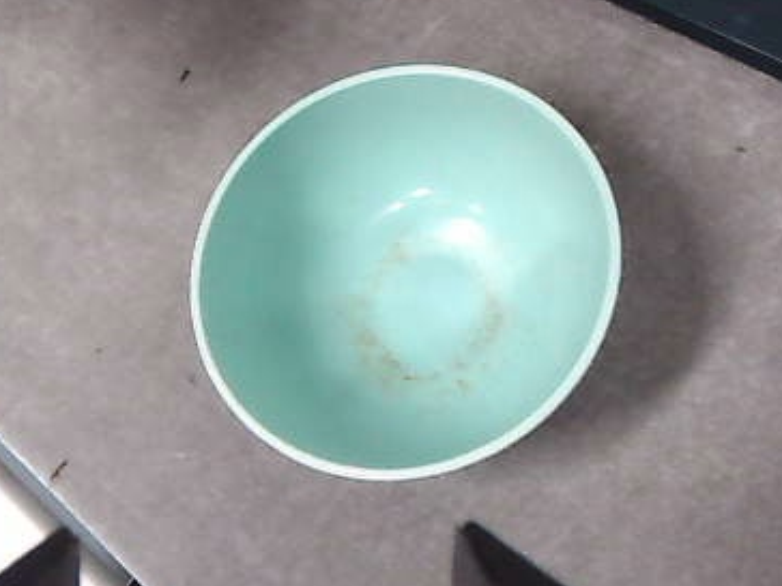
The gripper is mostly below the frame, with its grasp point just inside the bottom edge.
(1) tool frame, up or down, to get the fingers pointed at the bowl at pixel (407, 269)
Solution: down
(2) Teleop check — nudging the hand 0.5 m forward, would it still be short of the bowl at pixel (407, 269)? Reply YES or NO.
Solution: NO
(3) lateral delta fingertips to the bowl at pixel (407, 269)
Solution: right: 4.8 cm
